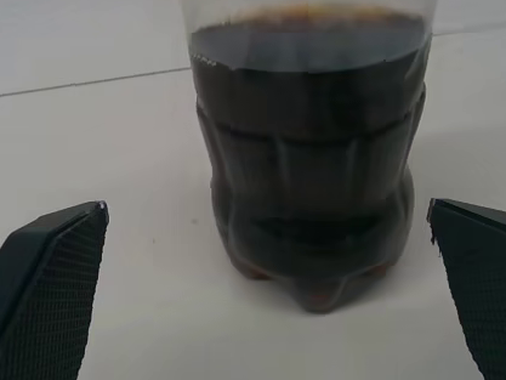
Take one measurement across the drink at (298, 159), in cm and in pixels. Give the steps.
Actual size ≈ 5.8 cm
Endpoints: (211, 159), (405, 159)
Size in pixels = 405 - 211 = 194 px
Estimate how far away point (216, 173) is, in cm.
15.1
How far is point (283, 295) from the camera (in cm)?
16.3
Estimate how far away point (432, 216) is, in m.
0.101
